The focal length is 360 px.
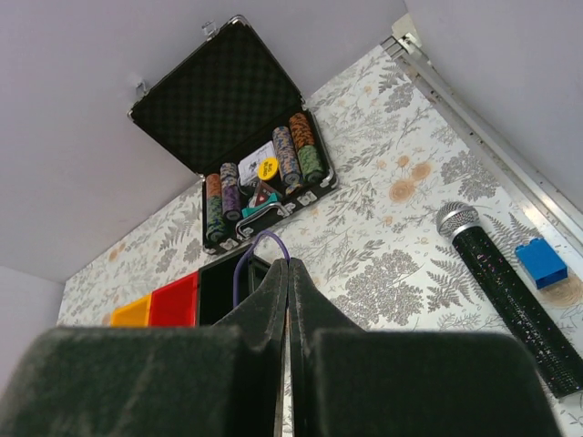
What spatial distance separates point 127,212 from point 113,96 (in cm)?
33.6

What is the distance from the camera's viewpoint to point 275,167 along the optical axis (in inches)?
27.45

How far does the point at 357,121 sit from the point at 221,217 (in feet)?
1.057

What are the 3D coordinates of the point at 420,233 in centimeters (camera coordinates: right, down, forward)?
(17.8, 1.5, 49.5)

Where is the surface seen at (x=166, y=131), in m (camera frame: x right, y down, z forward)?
(-0.261, -0.189, 0.742)

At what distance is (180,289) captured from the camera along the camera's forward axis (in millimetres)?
641

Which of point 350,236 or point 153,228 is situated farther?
point 153,228

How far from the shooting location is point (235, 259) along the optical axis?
0.582 m

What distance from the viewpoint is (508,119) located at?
0.461m

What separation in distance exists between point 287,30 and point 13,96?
1.743 feet

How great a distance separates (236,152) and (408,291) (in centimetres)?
48.8

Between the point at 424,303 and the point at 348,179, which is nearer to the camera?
the point at 424,303

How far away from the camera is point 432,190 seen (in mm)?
515

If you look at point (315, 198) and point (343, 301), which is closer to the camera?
point (343, 301)

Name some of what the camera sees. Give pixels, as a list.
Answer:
- purple wire (246, 257)

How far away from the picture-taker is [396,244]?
509 mm

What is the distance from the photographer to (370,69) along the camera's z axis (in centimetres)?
71.7

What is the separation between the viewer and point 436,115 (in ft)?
1.872
